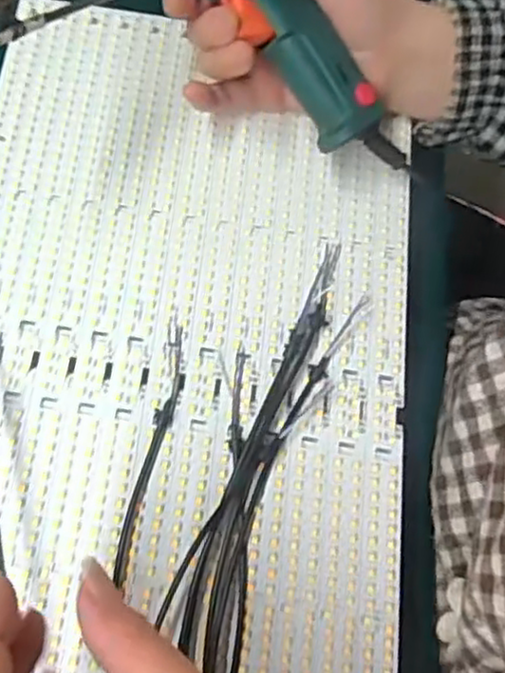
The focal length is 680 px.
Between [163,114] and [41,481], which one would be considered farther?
[163,114]

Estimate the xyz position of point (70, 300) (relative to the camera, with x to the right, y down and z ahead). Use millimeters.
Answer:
(-92, -19, 332)

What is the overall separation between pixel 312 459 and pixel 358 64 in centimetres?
20.1

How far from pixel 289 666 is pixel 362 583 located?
4.8 centimetres

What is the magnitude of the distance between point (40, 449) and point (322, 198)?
0.642ft

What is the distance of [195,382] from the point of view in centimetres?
33.3

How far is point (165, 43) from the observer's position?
1.238 feet

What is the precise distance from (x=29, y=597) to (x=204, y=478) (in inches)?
3.62

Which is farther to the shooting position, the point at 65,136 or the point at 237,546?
the point at 65,136

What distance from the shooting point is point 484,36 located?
0.347m

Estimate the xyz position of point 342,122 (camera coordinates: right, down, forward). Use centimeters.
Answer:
(4.3, -10.6, 33.4)

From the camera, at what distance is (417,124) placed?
38.4 cm

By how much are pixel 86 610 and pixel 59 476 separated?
0.107 meters

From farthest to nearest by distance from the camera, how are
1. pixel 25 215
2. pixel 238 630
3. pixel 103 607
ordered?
pixel 25 215, pixel 238 630, pixel 103 607

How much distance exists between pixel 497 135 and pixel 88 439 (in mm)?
271

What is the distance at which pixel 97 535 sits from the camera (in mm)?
308

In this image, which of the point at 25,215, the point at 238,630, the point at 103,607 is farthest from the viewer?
the point at 25,215

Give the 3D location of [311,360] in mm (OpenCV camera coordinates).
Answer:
(28, 11, 348)

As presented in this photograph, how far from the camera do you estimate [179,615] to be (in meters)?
0.307

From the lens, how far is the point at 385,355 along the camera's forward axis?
0.355m

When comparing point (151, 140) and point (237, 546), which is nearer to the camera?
point (237, 546)

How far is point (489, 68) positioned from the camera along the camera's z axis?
35.6cm

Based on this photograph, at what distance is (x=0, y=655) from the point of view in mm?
193
